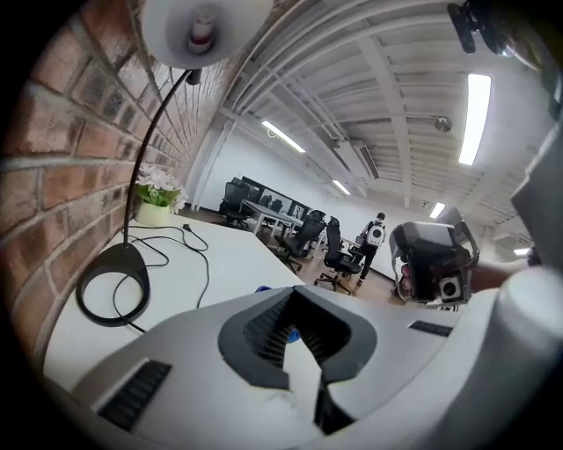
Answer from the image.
1. Depth order question: does point (x=232, y=293) come after point (x=259, y=103) going away from the camera?
no
2. Let me know the depth of point (x=231, y=148). [cm] Number only.
308
3. I'd like to know which is nearer the camera: point (x=334, y=246) or point (x=258, y=147).
point (x=334, y=246)
